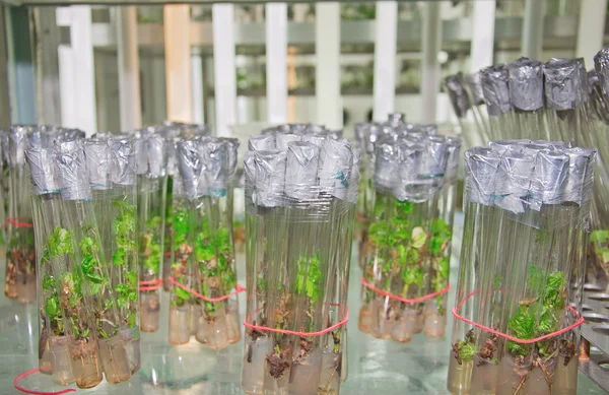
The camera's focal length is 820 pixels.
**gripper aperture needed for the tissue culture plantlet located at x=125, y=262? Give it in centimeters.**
1.7 cm

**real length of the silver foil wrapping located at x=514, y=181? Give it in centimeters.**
4.2 cm

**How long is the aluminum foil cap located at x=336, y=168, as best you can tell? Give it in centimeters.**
4.1 cm

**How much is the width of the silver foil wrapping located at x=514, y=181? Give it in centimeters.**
2.4 cm

